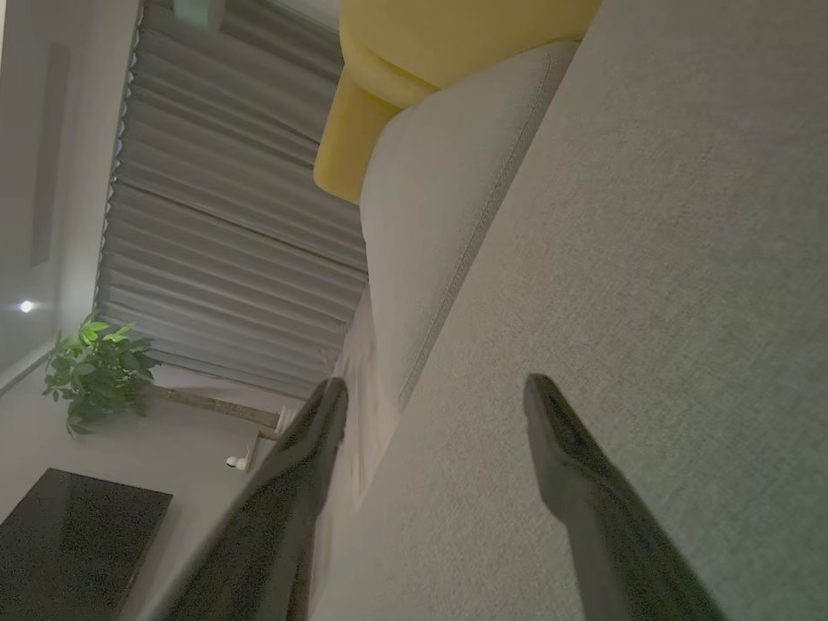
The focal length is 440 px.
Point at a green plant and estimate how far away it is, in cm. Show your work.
Position in the image: (99, 365)
Opposite edges: (62, 399), (150, 342)
Span in pixels = sqrt((150 - 62)^2 + (399 - 342)^2) = 105 px
Actual span ≈ 69.6 cm
Distance from the camera = focal length * actual span / span in pixels = 440 * 69.6 / 105 = 291.7 cm
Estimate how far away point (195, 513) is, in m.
2.742
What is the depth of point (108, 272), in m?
3.538
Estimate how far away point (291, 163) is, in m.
3.366
